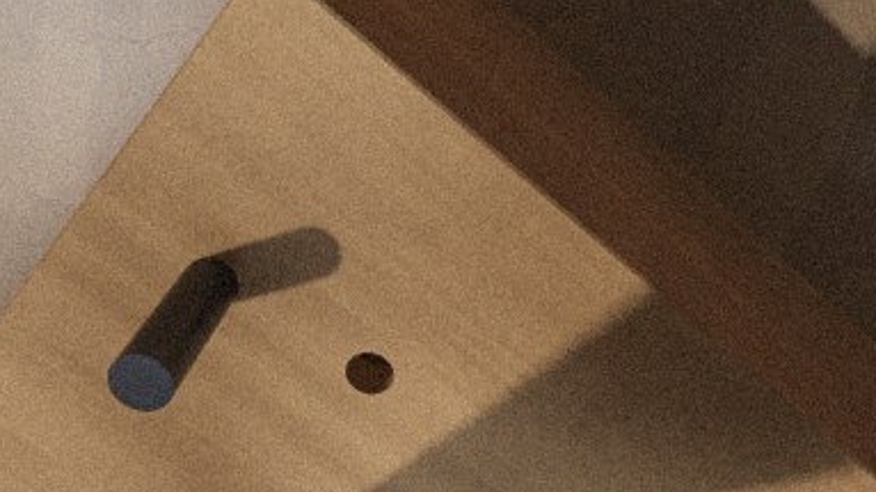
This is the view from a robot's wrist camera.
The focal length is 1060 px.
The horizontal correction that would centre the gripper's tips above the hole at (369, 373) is 4 cm.
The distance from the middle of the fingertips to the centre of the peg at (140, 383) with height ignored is 6 cm.
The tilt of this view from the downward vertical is 24 deg.
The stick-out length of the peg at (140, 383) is 3 cm.
